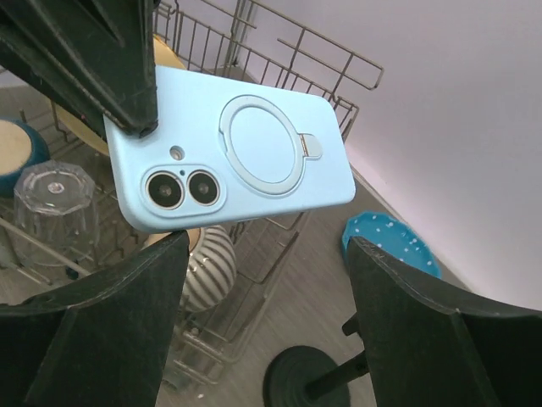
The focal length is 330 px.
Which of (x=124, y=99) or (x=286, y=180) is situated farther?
(x=286, y=180)

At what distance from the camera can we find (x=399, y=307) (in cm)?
8.8

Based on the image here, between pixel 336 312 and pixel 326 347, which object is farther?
pixel 336 312

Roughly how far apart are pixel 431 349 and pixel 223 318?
1.289ft

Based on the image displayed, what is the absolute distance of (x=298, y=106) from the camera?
19.8cm

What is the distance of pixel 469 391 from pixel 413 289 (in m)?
0.03

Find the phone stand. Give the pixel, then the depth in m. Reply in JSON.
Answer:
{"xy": [309, 383], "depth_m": 0.389}

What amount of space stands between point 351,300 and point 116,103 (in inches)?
18.72

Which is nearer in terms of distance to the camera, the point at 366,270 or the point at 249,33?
the point at 366,270

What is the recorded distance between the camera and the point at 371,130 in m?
0.71

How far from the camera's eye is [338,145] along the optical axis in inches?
8.25

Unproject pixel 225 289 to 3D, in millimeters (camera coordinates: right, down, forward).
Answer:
(-49, 91, 350)

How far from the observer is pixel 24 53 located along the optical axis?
0.13 m

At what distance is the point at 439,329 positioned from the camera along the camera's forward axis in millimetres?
67

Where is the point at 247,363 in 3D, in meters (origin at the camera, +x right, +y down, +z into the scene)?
(-0.030, 0.197, 0.406)

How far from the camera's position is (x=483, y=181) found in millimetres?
591

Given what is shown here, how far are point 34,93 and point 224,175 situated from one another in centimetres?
58.6

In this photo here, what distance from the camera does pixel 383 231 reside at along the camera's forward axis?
0.63 metres
